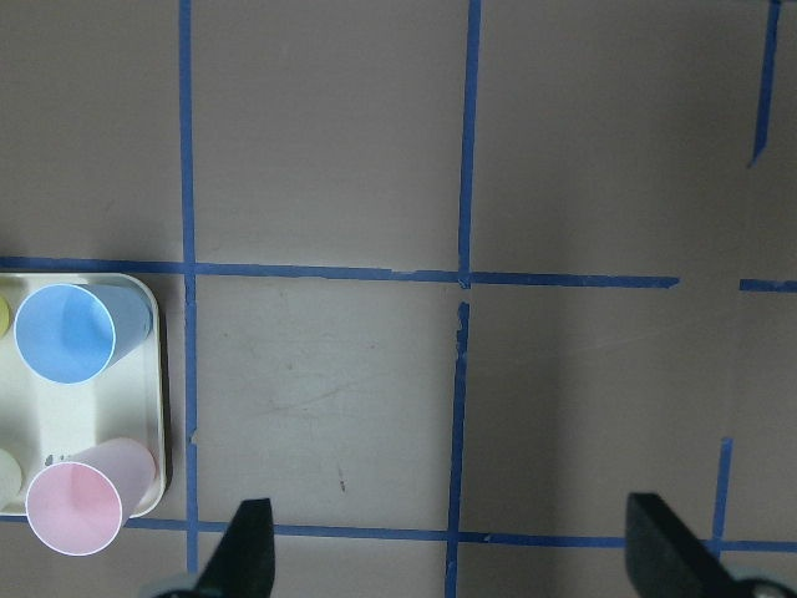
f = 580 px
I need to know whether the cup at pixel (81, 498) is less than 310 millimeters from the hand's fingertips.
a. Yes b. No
b. No

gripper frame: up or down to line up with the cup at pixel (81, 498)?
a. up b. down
b. down

